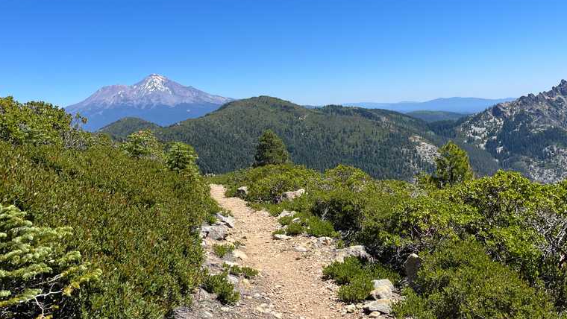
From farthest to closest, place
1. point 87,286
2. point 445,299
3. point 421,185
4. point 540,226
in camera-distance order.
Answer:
point 421,185, point 540,226, point 445,299, point 87,286

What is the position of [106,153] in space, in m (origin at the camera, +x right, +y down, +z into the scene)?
(-7.60, -0.24, 14.01)

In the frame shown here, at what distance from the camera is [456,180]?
35.2m

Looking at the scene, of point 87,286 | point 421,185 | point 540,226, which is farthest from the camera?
point 421,185

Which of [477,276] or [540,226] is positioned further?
[540,226]

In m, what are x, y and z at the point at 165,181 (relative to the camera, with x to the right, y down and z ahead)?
(-4.78, 0.89, 13.21)

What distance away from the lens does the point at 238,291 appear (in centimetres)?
940

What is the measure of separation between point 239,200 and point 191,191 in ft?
37.4

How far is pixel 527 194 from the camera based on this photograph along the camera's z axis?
1079 cm

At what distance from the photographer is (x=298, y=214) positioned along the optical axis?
17.5 m

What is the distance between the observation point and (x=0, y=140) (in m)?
11.0

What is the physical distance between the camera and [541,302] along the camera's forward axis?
7.41 metres

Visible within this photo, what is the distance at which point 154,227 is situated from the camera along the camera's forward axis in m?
8.08

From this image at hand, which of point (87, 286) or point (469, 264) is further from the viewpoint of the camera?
point (469, 264)

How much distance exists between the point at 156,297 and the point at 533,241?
32.2 ft

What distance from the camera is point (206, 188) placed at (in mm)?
20569

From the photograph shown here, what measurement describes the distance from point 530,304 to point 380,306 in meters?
3.33

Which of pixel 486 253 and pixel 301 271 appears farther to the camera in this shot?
pixel 301 271

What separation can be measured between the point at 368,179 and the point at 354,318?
15.5 meters

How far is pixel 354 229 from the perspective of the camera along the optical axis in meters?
14.8

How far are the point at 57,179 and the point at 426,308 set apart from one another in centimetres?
972

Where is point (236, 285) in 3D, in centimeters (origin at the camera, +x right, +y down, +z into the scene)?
(-141, 375, 978)

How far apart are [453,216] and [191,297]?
27.9 ft
